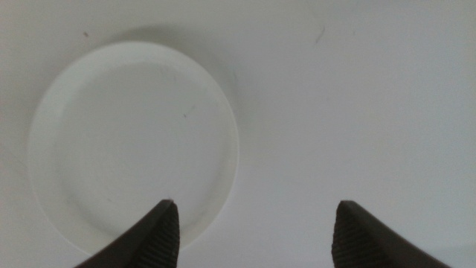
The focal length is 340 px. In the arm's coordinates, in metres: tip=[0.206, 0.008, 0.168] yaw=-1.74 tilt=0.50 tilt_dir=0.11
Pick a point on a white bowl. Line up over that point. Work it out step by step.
White bowl: at (134, 141)
Going straight down, the gripper lands at: (274, 199)
Error right in the image ≈ -0.121 m
Error up in the image ≈ 0.048 m
Image right, in the arm's axes = (cos(yaw), sin(yaw)) = (cos(-1.74), sin(-1.74)) = (-0.168, -0.986)
Image up, in the arm's axes = (-sin(yaw), cos(yaw)) = (0.986, -0.168)
Move = error right * image right + error up * image up = -0.121 * (-0.168, -0.986) + 0.048 * (0.986, -0.168) = (0.068, 0.111) m
New position = tip + move = (0.206, 0.008) + (0.068, 0.111) = (0.274, 0.119) m
Length of the move = sqrt(0.068^2 + 0.111^2) = 0.130 m
Lined up before moving (within 0.02 m)? 0.130 >= 0.02, so no
